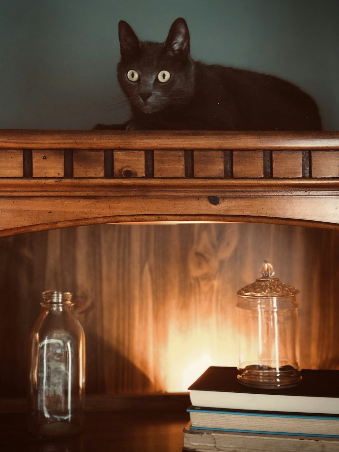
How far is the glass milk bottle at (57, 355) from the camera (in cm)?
82.7
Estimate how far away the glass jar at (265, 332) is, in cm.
92.4
